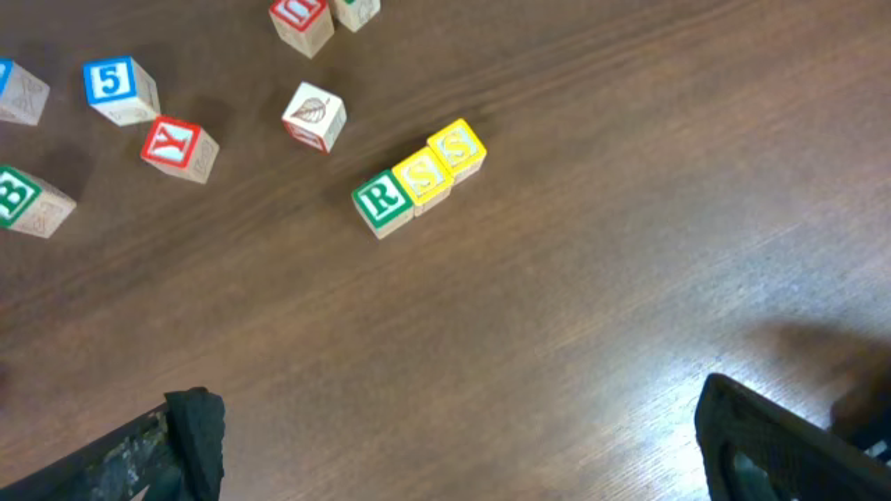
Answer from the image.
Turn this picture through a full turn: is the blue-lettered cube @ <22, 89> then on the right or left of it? Left.
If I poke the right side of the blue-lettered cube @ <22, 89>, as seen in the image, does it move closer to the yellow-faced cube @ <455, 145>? No.
